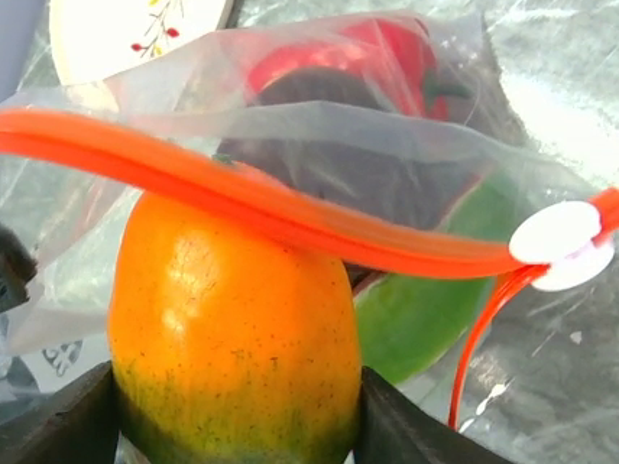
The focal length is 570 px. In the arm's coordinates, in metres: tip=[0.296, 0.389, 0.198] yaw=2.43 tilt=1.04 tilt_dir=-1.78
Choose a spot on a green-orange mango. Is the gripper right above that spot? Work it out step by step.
Green-orange mango: pixel (232, 383)
Going straight down, the gripper lands at: (234, 378)
Offset right in the picture ≈ 0.024 m
Offset up in the picture ≈ 0.005 m
Picture right, in the arm's axes = (cos(yaw), sin(yaw)) = (cos(2.43), sin(2.43)) = (-0.757, 0.653)
Picture up, in the arm's axes = (-sin(yaw), cos(yaw)) = (-0.653, -0.757)
Move = offset right × picture right + offset up × picture up = 0.024 × (-0.757, 0.653) + 0.005 × (-0.653, -0.757) = (-0.021, 0.012) m
New position = tip + move = (0.296, 0.389) + (-0.021, 0.012) = (0.275, 0.401) m
Distance to move = √((-0.021)² + 0.012²) = 0.024 m
Lined up (within 0.02 m)? 0.024 ≥ 0.02, so no
